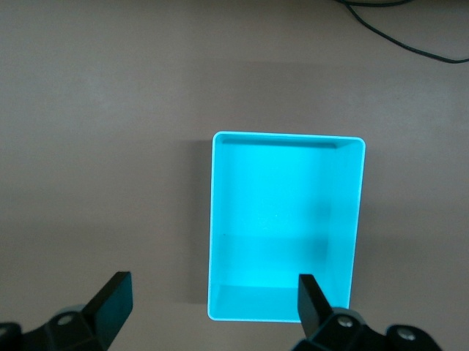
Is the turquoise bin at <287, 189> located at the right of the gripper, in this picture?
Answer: Yes.
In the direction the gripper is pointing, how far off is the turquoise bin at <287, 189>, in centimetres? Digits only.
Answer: 39.3
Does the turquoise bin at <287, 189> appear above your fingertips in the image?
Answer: Yes.
